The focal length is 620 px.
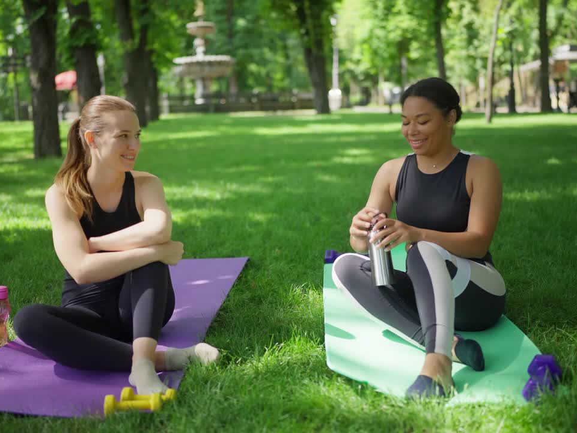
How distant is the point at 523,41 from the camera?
127ft

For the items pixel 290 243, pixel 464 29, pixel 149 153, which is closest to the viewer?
pixel 290 243

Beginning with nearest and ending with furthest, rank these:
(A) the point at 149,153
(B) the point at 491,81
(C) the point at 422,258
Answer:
1. (C) the point at 422,258
2. (A) the point at 149,153
3. (B) the point at 491,81

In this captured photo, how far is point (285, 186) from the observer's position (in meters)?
8.77

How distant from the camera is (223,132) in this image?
19862 mm

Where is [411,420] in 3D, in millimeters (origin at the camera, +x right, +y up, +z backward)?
(480, -795, -2448)

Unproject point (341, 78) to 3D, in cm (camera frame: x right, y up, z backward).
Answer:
(589, 1548, -7010)

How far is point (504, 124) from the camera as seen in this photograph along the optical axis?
62.5ft

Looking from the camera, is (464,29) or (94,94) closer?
(94,94)

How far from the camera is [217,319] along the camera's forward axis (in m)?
3.85

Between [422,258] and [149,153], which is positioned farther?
[149,153]

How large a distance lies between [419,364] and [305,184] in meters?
6.09

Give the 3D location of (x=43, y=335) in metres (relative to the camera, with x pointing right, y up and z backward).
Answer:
(-1.13, -0.55, -2.86)

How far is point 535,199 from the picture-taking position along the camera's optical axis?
7.13 metres

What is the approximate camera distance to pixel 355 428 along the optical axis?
95.1 inches

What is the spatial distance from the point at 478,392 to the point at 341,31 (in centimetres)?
6338

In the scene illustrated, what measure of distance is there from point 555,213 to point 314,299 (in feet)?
11.3

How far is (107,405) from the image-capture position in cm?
252

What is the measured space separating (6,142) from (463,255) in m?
17.2

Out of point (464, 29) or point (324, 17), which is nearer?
point (324, 17)

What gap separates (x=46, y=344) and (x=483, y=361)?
2.02 meters

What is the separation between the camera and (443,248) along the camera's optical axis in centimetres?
301

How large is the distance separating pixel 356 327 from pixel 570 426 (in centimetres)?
134
